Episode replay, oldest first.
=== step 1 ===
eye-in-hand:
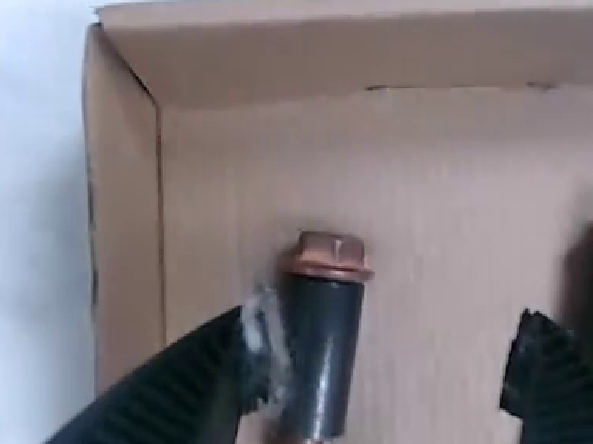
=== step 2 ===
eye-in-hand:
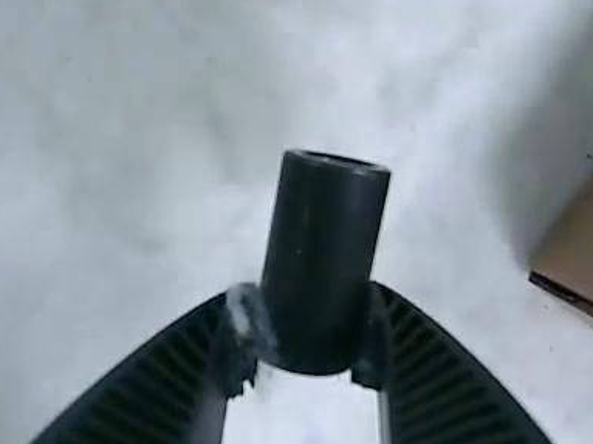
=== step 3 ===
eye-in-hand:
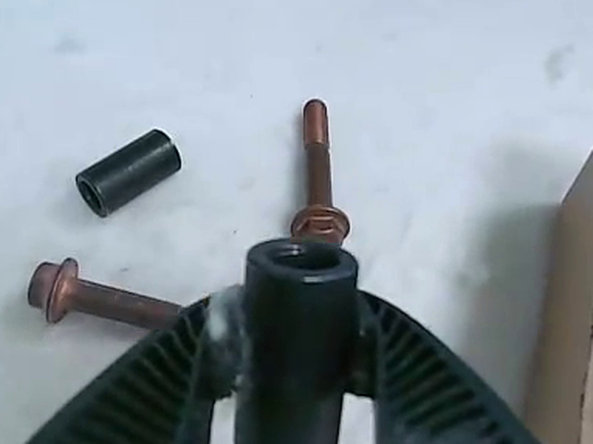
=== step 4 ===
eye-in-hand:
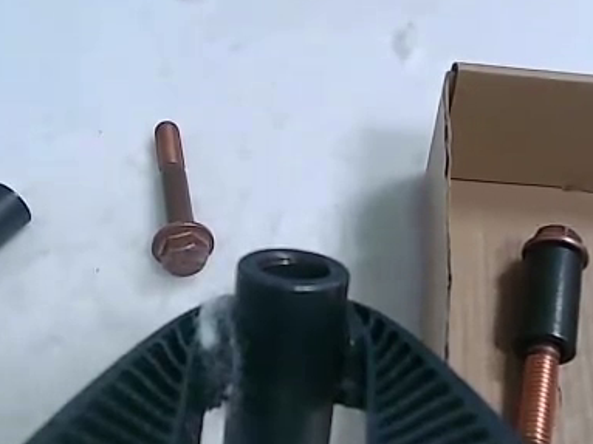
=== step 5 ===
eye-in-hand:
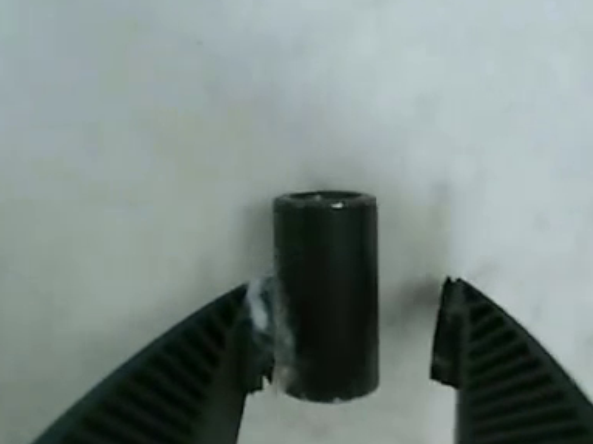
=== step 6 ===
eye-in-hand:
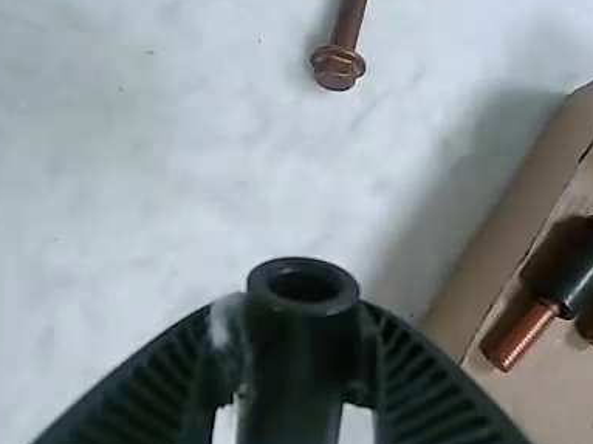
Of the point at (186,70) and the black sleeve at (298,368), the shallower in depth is the black sleeve at (298,368).
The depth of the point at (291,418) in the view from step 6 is 4.8 inches.
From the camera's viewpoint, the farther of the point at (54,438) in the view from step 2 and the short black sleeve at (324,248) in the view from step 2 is the short black sleeve at (324,248) in the view from step 2.
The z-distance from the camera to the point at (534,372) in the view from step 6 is 10.2 inches.
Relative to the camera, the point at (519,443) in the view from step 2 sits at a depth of 3.6 inches.
